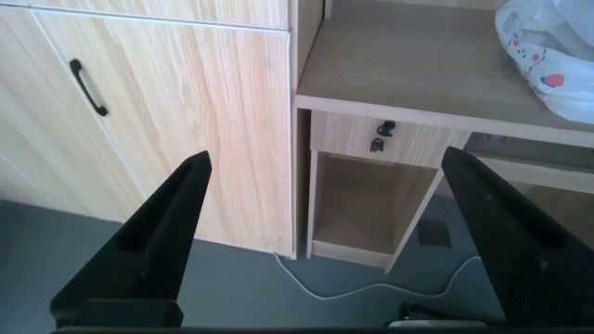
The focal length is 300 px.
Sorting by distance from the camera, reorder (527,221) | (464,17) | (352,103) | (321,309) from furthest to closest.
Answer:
(321,309), (464,17), (352,103), (527,221)

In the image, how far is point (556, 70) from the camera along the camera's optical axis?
47.9 centimetres

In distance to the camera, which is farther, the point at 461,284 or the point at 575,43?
the point at 461,284

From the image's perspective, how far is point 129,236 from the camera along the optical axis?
84 mm

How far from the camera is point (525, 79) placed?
22.52 inches

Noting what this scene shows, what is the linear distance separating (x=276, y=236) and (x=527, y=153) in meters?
0.652

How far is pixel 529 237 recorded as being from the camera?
0.081 meters

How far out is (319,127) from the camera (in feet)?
1.954

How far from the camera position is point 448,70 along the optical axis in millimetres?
591

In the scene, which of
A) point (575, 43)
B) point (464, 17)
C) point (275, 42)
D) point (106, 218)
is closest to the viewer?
point (275, 42)

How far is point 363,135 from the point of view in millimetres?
585

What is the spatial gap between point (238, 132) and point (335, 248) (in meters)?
0.554

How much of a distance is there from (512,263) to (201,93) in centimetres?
56.7

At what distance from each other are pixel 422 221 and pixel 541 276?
1156 millimetres

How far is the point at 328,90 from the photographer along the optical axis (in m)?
0.546

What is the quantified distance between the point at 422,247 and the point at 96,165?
1.071 metres

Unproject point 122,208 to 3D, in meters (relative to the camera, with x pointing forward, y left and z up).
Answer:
(0.985, 0.576, -0.102)

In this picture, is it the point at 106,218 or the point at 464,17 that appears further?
the point at 106,218

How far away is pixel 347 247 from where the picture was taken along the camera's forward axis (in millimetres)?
977

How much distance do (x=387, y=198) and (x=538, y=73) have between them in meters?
0.644

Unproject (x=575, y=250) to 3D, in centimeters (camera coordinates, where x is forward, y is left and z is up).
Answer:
(7.5, -6.9, -1.8)

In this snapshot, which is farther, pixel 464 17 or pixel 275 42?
pixel 464 17

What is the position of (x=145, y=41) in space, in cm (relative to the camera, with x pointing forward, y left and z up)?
(50.5, 25.9, 23.0)
